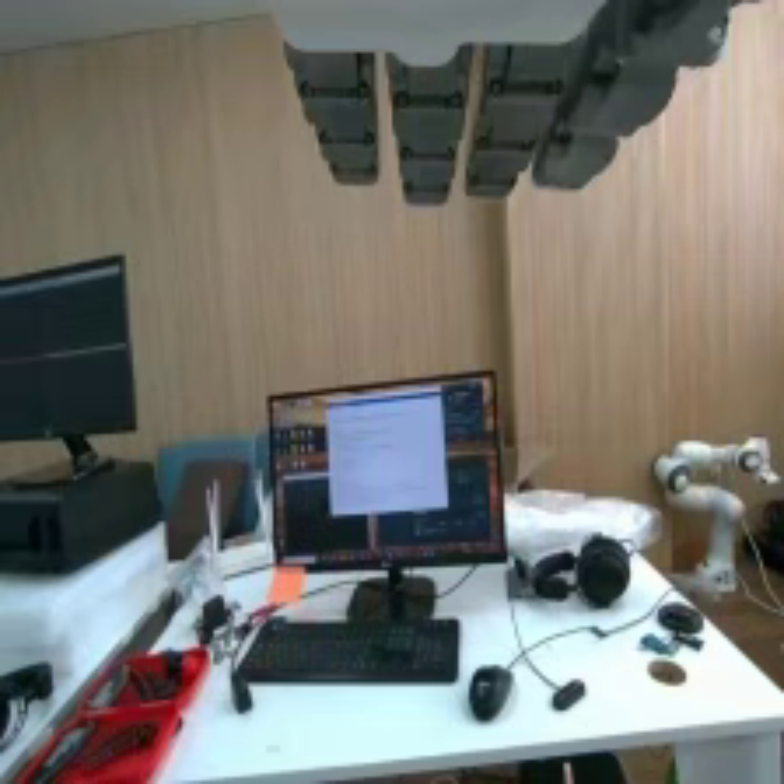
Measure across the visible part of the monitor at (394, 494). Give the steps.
Real size ≈ 53.4 cm
Opposite edges: (275, 502), (502, 488)
Apparent size = √((502 - 275)² + (502 - 488)²) = 227 px
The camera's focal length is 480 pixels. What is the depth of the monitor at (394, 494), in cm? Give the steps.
Depth = focal length · real size / apparent size = 480 · 53.4 / 227 = 112.9 cm
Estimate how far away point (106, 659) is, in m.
1.083
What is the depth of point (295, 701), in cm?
87.9
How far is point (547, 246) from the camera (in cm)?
256.0
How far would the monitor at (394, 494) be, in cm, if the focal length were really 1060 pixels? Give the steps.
Depth = focal length · real size / apparent size = 1060 · 53.4 / 227 = 249.4 cm
